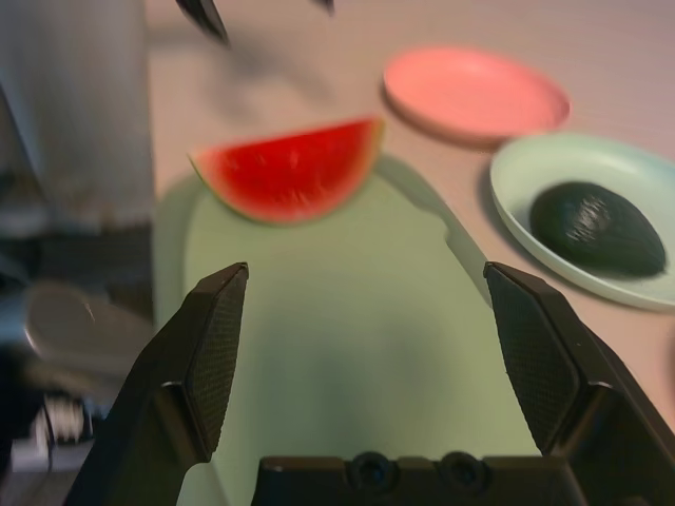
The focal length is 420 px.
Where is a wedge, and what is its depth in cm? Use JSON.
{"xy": [291, 169], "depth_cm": 28.4}
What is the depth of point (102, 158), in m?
0.99
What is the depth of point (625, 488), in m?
0.07
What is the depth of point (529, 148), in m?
0.36
